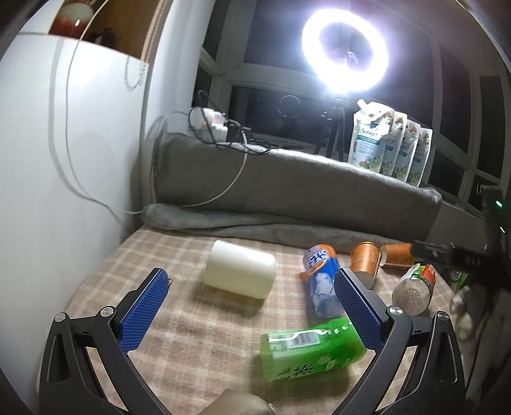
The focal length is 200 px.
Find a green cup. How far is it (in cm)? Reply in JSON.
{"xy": [313, 348], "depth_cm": 15.5}
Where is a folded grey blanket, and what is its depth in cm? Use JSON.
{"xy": [287, 185], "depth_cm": 42.8}
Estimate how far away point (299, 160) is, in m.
0.41
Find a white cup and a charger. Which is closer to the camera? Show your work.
White cup: at (240, 273), depth ≈ 25.9 cm
Charger: at (214, 124), depth ≈ 40.1 cm
Comparison: 25.9 < 40.1
Answer: white cup
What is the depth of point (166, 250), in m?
0.35
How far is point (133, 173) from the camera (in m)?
0.42
